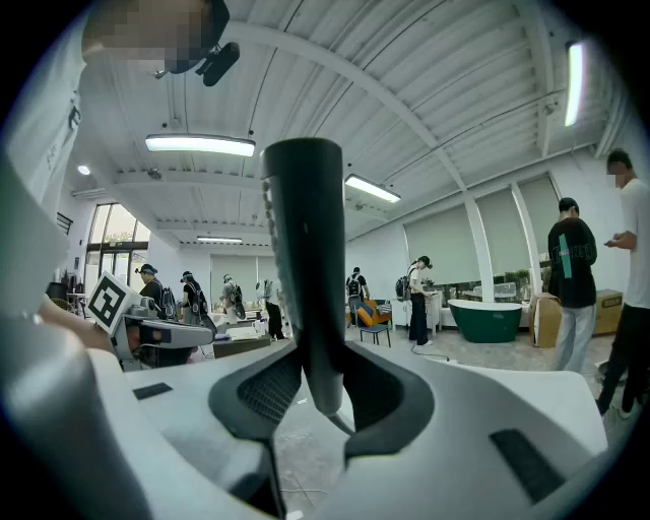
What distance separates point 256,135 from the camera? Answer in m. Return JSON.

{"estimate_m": 1.30}

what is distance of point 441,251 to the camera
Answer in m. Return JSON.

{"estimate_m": 2.78}

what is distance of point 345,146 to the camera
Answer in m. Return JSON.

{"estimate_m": 1.62}

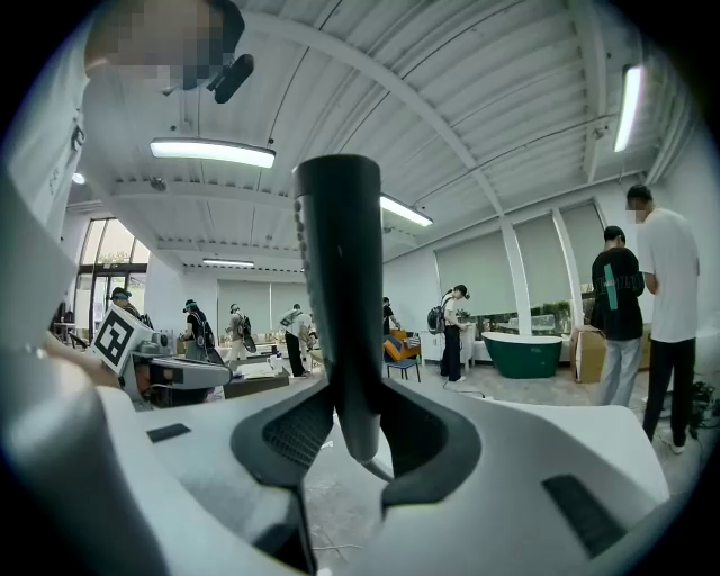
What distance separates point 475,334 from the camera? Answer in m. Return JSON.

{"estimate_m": 2.96}

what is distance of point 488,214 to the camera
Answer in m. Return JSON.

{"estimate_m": 2.41}

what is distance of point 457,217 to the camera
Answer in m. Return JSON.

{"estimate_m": 2.82}

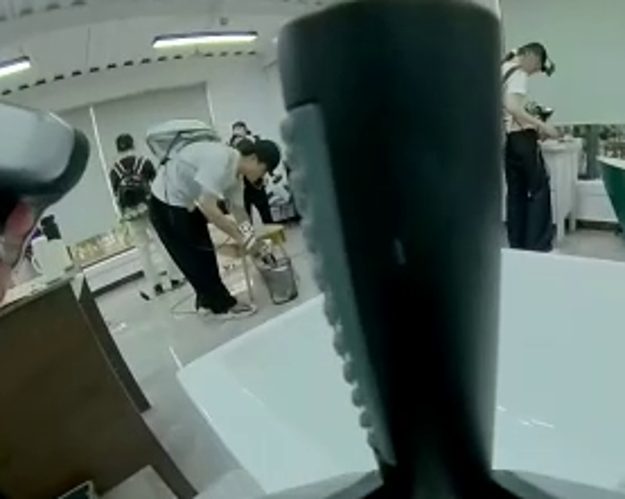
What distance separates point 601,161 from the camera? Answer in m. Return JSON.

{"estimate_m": 1.71}

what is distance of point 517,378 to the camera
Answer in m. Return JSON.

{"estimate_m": 0.63}

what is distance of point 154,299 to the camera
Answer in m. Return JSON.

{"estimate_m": 3.43}

